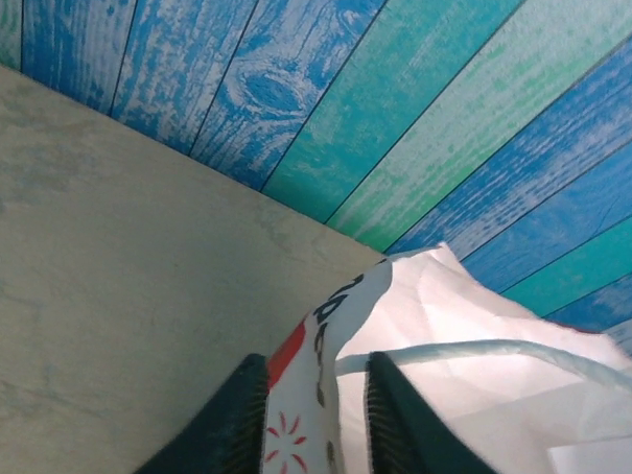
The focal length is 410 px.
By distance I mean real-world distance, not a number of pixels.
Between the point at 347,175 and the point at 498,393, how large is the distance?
32.0 cm

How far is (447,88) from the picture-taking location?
15.48 inches

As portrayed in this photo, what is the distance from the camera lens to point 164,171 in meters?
0.433

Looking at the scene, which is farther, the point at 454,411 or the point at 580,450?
the point at 454,411

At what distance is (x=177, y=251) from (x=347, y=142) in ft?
0.701

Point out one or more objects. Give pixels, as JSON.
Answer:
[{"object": "thin handle", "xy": [480, 350]}]

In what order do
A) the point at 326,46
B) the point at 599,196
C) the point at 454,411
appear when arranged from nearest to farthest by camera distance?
the point at 454,411
the point at 326,46
the point at 599,196

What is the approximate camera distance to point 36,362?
283mm

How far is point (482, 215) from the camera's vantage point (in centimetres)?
50.3

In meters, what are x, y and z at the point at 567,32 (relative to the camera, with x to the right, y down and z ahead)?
(0.216, -0.175, 0.346)

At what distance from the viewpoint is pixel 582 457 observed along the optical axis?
0.181 meters

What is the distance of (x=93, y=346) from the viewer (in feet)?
1.012

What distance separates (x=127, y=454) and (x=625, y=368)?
300 millimetres

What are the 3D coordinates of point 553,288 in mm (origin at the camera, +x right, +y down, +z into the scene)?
(340, 74, 584)

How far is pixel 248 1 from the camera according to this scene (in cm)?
35.6

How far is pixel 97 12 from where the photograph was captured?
374 millimetres

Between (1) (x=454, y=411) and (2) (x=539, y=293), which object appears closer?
(1) (x=454, y=411)

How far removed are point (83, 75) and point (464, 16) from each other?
0.381m
